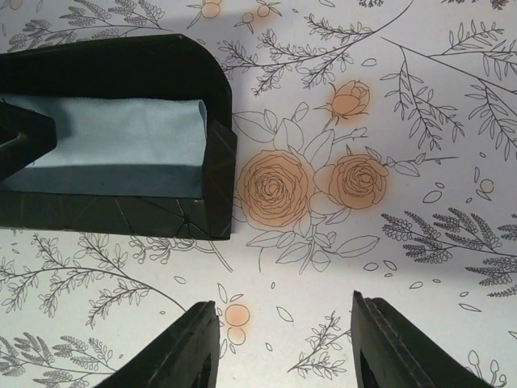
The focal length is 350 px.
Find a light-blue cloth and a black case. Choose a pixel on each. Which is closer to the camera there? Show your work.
Light-blue cloth: at (130, 149), depth ~ 18.6 cm
Black case: at (161, 66), depth ~ 14.2 cm
Comparison: 14.2 < 18.6
Answer: black case
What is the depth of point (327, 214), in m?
0.166
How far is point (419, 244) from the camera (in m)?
0.157
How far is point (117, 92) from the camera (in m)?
0.167
